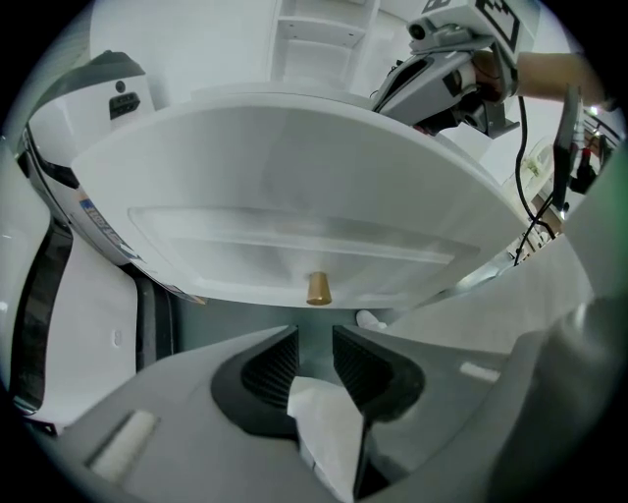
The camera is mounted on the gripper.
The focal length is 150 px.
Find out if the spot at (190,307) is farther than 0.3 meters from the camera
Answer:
yes
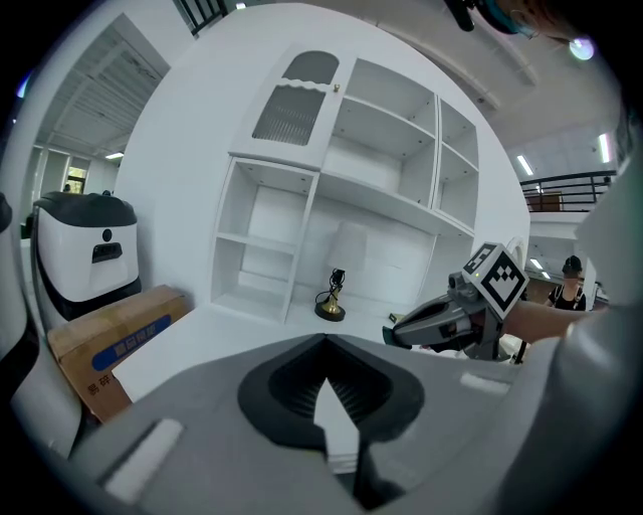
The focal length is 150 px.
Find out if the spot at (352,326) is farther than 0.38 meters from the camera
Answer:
yes
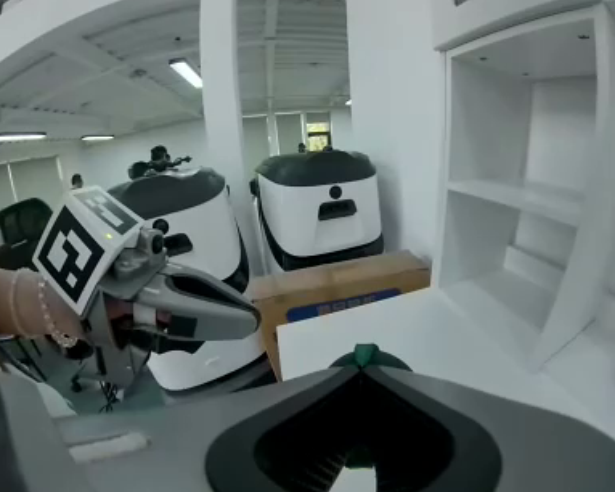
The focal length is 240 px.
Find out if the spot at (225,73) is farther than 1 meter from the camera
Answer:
yes
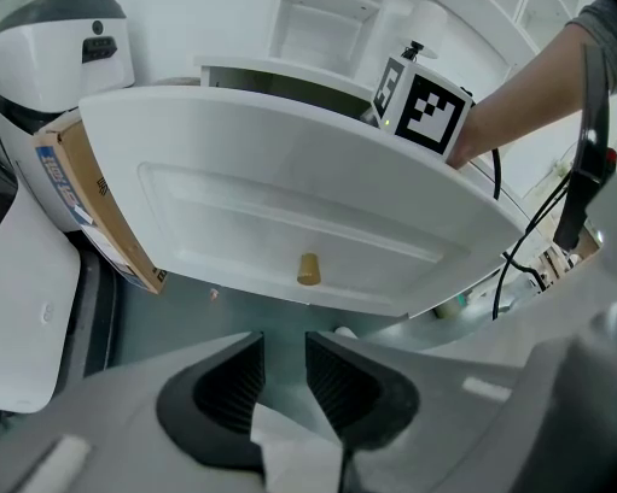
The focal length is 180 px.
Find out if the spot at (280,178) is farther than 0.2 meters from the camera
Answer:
no
